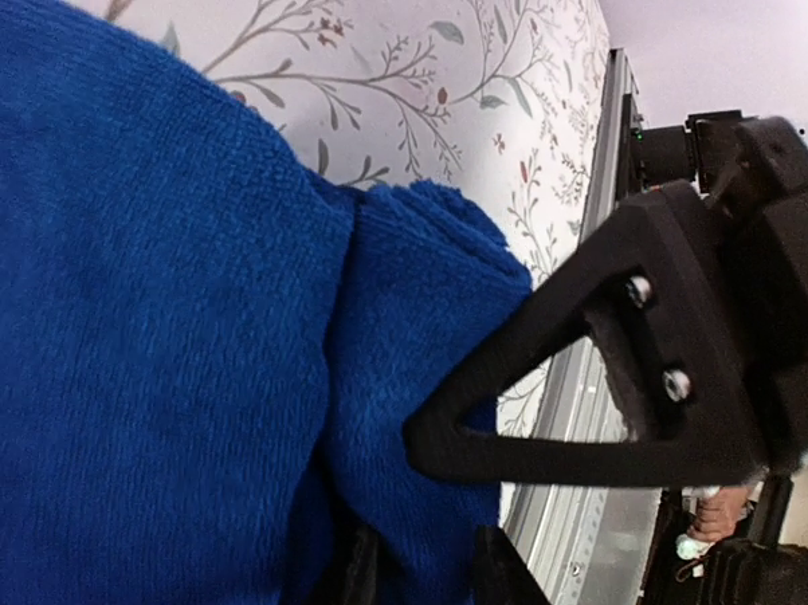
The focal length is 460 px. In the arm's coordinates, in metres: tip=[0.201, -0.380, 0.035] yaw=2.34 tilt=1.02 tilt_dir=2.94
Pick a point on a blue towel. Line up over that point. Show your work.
Blue towel: pixel (228, 323)
Going straight down, the gripper lands at: (427, 545)
Offset right in the picture ≈ -0.037 m
Offset up in the picture ≈ 0.050 m
Picture right, in the arm's axes = (cos(yaw), sin(yaw)) = (cos(2.34), sin(2.34)) = (-0.696, 0.718)
Picture up, in the arm's axes = (-sin(yaw), cos(yaw)) = (-0.718, -0.696)
Move = offset right × picture right + offset up × picture up = -0.037 × (-0.696, 0.718) + 0.050 × (-0.718, -0.696) = (-0.010, -0.061) m
New position = tip + move = (0.201, -0.380) + (-0.010, -0.061) = (0.191, -0.441) m
Length of the move = √((-0.010)² + (-0.061)²) = 0.062 m
Lined up before the move (within 0.02 m)? 0.062 ≥ 0.02, so no
